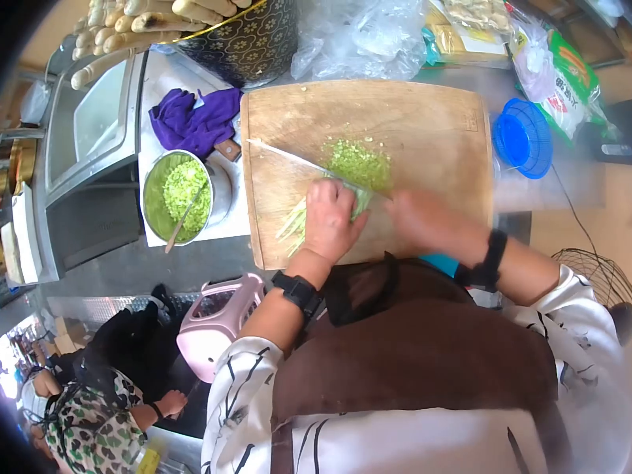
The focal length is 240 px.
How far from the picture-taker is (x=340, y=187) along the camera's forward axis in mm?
368

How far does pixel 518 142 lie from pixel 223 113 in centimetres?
65.0

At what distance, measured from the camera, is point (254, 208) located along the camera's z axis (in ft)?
1.390

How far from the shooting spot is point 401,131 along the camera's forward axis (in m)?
0.386

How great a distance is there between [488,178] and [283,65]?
46.4 cm

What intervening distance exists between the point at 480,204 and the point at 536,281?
26.5 cm

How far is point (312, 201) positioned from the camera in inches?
14.56

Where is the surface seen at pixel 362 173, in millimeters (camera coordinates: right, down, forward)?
(75, -106, 392)

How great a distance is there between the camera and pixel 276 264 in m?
0.450

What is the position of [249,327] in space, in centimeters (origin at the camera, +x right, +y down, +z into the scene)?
(-9.5, 12.4, 31.1)

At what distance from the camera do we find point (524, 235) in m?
0.992

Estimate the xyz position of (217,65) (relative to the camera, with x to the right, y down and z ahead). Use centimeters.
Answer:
(-15.6, -25.4, 27.8)

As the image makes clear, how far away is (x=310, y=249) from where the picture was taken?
370 millimetres

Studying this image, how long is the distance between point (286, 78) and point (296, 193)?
235 mm

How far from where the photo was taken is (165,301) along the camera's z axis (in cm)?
125.2

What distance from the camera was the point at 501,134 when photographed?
0.395 meters

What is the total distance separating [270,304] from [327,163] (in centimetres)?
24.3

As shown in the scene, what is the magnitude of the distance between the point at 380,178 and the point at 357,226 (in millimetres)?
95
